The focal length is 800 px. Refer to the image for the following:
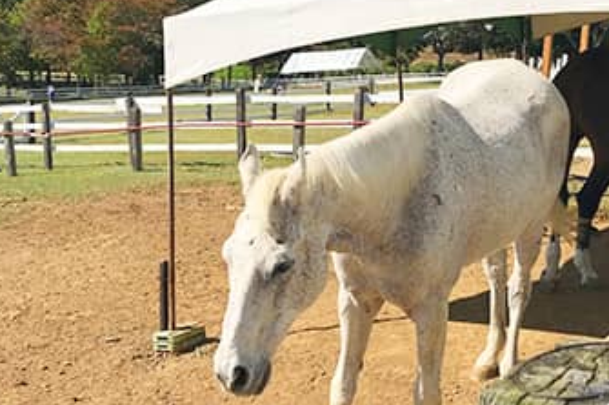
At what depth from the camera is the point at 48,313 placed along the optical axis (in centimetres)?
631

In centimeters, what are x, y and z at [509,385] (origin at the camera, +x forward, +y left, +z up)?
(118, -31, -27)

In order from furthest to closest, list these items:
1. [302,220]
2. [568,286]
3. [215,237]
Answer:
[215,237], [568,286], [302,220]

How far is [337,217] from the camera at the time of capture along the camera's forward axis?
3066mm

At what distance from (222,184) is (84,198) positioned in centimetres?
196

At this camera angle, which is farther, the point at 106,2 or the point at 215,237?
the point at 106,2

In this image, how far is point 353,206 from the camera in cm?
312

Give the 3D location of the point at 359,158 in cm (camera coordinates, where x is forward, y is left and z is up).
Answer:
(319, -22, 17)

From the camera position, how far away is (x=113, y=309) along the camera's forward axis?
636cm

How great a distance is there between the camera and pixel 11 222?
369 inches

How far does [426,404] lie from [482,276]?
3.67 m

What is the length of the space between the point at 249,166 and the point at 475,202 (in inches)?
52.7

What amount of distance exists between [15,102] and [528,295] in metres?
25.3

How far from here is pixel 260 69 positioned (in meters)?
49.5

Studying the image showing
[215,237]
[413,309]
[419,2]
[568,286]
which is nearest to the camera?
[413,309]

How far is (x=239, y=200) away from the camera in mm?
10241

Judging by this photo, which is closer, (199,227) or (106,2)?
(199,227)

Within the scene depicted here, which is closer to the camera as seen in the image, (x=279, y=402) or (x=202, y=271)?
(x=279, y=402)

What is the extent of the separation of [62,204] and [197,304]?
453 cm

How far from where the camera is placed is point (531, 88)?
4.81 metres

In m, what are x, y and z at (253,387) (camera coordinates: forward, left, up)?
(2.71, 0.17, -0.64)

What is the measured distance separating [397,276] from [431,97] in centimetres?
104

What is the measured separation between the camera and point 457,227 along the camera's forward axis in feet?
11.9
